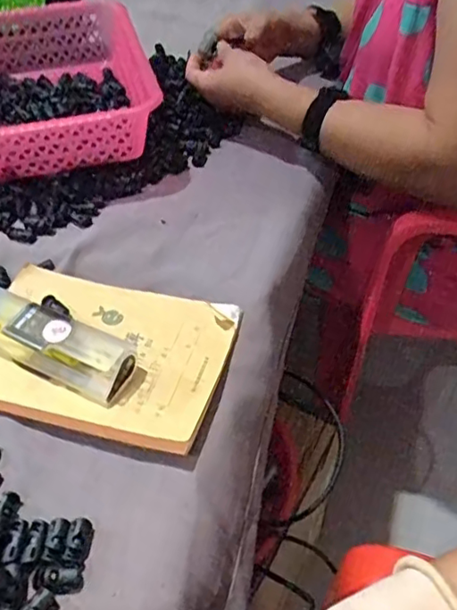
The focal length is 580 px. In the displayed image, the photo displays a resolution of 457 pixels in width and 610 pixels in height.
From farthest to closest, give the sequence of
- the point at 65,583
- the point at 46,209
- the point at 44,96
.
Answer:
the point at 44,96
the point at 46,209
the point at 65,583

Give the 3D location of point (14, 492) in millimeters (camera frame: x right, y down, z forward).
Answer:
(-142, 124, 386)

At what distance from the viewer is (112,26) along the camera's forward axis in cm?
72.9

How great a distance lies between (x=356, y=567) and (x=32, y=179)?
469 mm

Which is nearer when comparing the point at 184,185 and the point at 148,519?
the point at 148,519

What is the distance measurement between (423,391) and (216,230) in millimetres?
686

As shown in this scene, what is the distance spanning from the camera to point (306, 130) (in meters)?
0.604

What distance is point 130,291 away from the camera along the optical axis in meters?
0.509

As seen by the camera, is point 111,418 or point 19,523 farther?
point 111,418

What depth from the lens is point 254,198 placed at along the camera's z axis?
0.614m

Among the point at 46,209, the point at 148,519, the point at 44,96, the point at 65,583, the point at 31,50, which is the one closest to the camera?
the point at 65,583

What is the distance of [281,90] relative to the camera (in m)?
0.617

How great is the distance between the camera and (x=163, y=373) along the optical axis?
0.449 metres

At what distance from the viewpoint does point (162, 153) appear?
0.644 m

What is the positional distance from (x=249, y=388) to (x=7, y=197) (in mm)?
320

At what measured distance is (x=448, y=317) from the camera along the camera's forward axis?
2.622ft

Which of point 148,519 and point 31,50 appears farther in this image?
point 31,50

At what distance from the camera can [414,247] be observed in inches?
27.82

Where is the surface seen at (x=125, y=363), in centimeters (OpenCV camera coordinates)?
(-7.7, 4.4, 43.5)

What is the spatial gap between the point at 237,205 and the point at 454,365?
65.1 centimetres

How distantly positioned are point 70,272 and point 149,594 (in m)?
0.290

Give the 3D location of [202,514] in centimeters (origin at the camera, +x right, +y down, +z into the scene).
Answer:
(-1.8, 13.9, 38.8)

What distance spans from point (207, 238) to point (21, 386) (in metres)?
0.222
